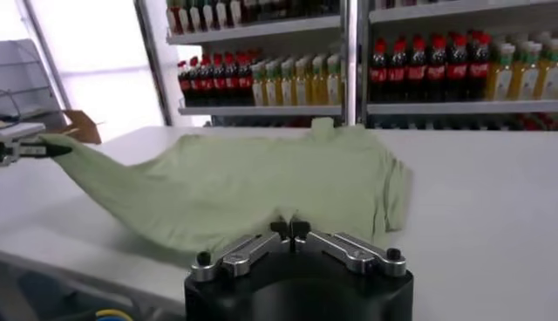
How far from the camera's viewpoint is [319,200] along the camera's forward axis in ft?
1.510

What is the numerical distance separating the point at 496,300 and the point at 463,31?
1.346m

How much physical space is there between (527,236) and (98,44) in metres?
2.896

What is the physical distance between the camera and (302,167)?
573mm

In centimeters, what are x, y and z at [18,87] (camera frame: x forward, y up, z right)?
(257.6, 67.3, -239.5)

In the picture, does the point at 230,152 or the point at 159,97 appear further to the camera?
the point at 159,97

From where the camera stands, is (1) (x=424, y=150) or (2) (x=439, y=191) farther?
(1) (x=424, y=150)

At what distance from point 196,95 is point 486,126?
54.72 inches

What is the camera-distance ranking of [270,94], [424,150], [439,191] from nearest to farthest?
[439,191], [424,150], [270,94]

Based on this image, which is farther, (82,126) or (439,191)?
(82,126)

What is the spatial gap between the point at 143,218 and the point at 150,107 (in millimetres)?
2268

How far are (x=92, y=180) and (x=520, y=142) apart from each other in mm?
804

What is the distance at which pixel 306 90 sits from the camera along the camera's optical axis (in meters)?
1.298

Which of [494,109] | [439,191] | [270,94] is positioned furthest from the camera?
[270,94]

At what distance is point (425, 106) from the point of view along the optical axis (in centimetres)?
113.4

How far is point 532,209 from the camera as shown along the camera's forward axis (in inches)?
15.43

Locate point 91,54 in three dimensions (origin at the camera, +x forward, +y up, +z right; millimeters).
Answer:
(2408, 913, -1627)

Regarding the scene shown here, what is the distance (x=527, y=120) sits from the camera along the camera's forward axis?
1.149m

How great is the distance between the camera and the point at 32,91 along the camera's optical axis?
2.662 meters

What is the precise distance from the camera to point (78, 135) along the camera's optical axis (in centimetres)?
248.2

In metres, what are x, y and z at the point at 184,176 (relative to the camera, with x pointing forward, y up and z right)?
(0.589, -0.031, -0.202)

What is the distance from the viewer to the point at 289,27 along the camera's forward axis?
120.4 centimetres

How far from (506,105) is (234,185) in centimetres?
106.9
